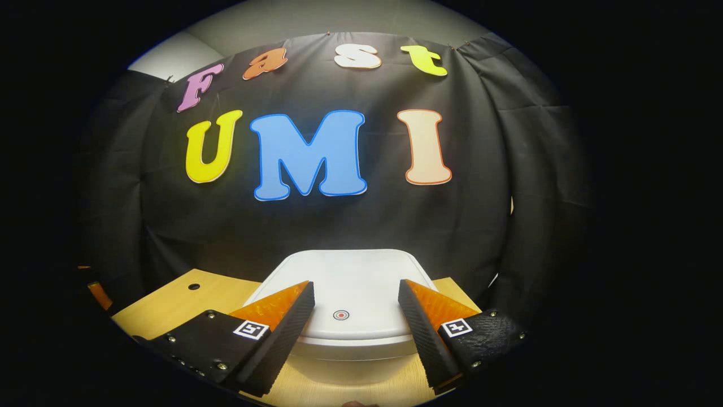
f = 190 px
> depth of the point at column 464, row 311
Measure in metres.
Depth: 0.082 metres.
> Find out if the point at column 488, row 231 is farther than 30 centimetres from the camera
Yes
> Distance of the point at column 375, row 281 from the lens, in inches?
Around 7.9 inches.
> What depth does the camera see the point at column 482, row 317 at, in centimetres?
I'd say 6.2 centimetres.
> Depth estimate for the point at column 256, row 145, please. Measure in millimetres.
473 millimetres or so.
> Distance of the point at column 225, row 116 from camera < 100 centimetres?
Yes
